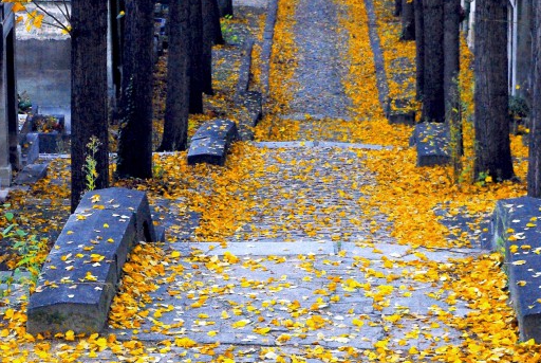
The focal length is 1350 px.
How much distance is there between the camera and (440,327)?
10.3 m

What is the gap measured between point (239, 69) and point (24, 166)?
11326 millimetres

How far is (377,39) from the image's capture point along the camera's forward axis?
124 feet

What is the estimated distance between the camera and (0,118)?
21.3m

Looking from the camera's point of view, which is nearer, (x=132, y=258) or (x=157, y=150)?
(x=132, y=258)

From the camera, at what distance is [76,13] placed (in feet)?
44.1

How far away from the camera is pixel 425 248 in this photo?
1287 centimetres

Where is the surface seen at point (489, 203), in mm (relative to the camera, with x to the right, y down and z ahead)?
(2699, 273, 16595)

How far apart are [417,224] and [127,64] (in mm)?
4511

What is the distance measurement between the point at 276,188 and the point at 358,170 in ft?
6.49

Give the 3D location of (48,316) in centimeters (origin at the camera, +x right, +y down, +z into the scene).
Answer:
(-160, 97, 981)

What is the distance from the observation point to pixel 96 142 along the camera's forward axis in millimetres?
13845

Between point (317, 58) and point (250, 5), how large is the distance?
19.4 feet

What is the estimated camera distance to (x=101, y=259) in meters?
10.6

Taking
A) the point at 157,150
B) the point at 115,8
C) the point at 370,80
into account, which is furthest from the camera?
the point at 370,80

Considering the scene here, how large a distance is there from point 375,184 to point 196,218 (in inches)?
161

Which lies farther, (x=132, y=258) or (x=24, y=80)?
(x=24, y=80)

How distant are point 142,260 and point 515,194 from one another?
6899mm

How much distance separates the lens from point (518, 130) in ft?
82.7

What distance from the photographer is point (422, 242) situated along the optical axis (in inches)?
572

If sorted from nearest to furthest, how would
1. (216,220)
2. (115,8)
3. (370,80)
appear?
(216,220), (115,8), (370,80)

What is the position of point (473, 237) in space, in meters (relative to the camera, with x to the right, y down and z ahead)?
(2.17, 0.60, 14.42)

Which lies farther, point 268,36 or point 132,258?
point 268,36
